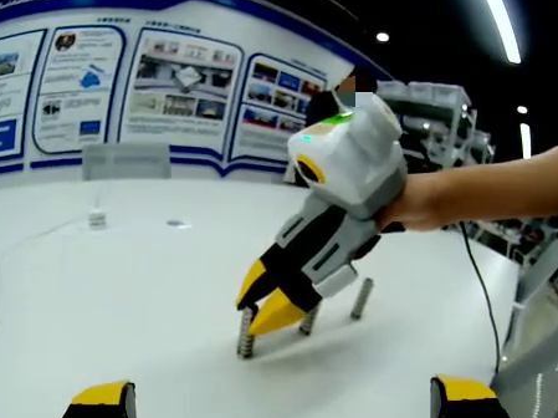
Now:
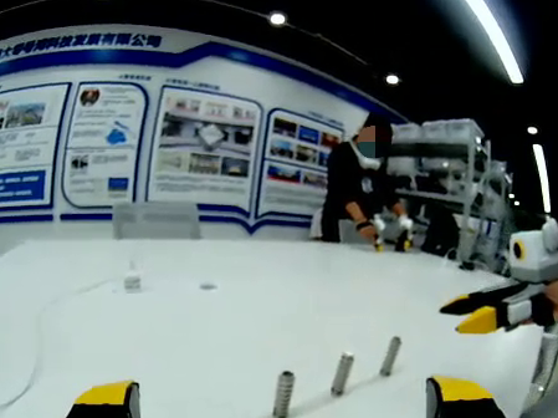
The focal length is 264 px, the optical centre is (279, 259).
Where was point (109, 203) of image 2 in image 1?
[80, 147]
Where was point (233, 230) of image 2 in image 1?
[204, 172]
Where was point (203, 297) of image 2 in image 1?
[169, 236]
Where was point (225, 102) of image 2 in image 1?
[205, 45]
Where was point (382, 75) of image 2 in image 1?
[372, 31]
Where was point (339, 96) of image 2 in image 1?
[325, 47]
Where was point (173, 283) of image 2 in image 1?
[139, 220]
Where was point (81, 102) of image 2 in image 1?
[56, 47]
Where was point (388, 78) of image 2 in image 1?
[378, 36]
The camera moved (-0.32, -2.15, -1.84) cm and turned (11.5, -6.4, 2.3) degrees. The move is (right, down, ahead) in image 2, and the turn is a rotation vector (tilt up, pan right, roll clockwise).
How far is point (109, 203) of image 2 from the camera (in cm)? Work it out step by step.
Same point in image 1: (80, 147)
Lens distortion: too large to triangulate
Depth by eye ≈ 178.4 cm
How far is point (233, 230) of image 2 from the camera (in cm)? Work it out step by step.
Same point in image 1: (204, 172)
Lens distortion: too large to triangulate
Depth by eye ≈ 239.9 cm
